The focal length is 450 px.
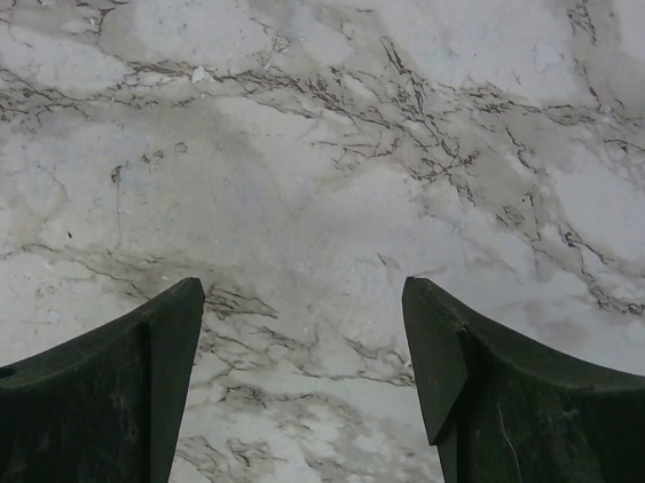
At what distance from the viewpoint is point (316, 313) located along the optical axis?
24.9 centimetres

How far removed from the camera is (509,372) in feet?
0.236

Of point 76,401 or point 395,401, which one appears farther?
point 395,401

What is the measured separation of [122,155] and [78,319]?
0.092m

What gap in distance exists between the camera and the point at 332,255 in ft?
0.798

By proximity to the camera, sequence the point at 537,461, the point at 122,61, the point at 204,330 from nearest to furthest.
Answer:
the point at 537,461
the point at 122,61
the point at 204,330

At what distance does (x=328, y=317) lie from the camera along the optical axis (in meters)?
0.249

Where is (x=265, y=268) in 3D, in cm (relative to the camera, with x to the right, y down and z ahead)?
(-3.1, 1.4, 24.2)

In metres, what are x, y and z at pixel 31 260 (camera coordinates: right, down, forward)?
(-0.152, 0.010, 0.234)

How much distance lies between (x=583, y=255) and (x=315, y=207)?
154mm

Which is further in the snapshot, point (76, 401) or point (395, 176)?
point (395, 176)

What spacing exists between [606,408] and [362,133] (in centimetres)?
19.9

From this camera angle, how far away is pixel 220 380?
9.94 inches

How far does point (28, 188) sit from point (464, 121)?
0.227 meters

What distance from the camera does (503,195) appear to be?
0.243 m

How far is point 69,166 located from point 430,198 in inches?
7.36

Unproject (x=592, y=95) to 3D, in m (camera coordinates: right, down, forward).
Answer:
(0.144, -0.078, 0.236)

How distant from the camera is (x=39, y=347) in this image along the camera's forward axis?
9.55 inches

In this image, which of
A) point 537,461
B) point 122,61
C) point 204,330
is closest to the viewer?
point 537,461

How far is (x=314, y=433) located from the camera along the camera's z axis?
0.262m

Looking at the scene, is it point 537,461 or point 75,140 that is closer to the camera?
point 537,461

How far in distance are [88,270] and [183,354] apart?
0.136 m

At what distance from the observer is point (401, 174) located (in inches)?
9.34
